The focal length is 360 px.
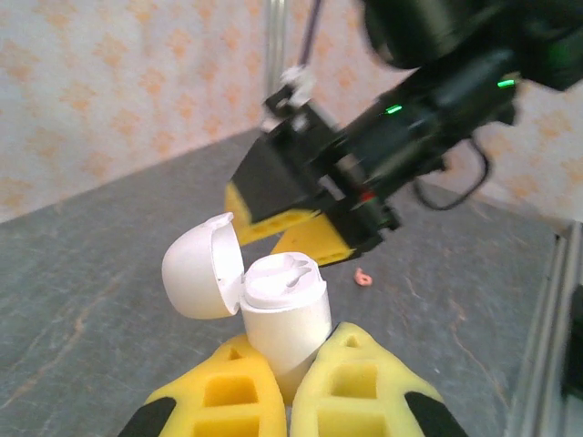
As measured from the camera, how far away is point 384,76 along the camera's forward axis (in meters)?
0.78

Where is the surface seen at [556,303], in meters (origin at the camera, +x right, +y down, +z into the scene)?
(0.374, 0.117, 0.494)

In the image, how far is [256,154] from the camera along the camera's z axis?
0.725 ft

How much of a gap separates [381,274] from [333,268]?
69 mm

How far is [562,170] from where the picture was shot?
65.1cm

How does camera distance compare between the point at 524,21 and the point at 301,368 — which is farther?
the point at 524,21

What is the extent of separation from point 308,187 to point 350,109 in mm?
715

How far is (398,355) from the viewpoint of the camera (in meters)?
0.41

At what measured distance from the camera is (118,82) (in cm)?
63.6

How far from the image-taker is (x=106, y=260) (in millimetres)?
501

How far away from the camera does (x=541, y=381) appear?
39.4 centimetres

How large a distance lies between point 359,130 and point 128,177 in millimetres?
590

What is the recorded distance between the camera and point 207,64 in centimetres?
77.4

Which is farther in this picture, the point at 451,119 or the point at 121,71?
the point at 121,71

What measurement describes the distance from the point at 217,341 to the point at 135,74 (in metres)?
0.52

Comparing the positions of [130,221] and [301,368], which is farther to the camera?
[130,221]

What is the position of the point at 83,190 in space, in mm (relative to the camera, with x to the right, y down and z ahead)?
(-373, -52, 650)

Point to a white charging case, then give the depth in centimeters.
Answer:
(284,314), 7.4 centimeters
